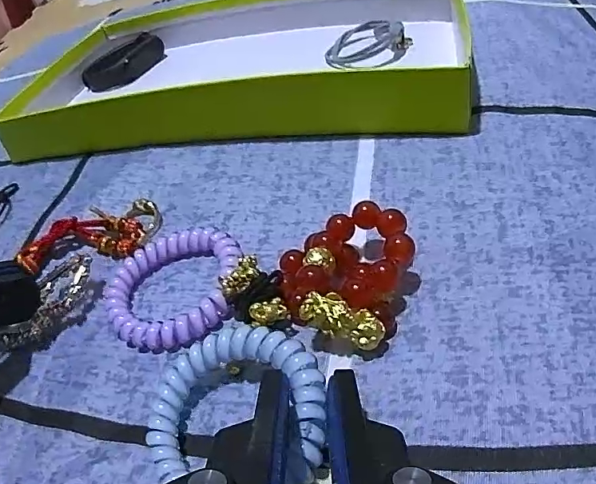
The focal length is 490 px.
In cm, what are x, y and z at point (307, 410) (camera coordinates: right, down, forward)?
(0.2, 4.2, 11.9)

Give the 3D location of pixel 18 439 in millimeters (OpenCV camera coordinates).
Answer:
(-94, 65, 135)

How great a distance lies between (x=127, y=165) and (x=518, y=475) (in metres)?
0.22

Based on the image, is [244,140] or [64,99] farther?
[64,99]

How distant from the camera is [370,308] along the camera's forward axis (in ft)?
0.47

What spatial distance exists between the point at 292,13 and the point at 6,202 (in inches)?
9.01

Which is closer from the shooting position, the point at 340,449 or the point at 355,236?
the point at 340,449

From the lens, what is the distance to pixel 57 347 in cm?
16.2

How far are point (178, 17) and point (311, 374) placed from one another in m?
0.32

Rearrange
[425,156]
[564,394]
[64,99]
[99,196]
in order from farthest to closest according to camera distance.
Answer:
1. [64,99]
2. [99,196]
3. [425,156]
4. [564,394]

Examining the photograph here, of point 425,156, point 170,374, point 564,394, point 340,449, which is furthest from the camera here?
point 425,156

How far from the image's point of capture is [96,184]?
0.23 metres

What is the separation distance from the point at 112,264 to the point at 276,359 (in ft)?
0.31

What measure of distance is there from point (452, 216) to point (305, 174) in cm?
6.6

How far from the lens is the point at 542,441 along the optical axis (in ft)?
0.35

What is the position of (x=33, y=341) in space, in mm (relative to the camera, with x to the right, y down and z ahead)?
(-102, 37, 167)

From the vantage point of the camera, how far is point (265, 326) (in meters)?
0.15

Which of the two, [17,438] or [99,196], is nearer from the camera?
[17,438]

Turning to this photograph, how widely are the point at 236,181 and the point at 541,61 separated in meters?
0.18

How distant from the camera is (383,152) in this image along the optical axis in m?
0.21

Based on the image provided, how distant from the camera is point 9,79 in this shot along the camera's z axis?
17.12 inches

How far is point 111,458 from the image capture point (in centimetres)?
12.7

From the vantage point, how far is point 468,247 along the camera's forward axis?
0.526 feet
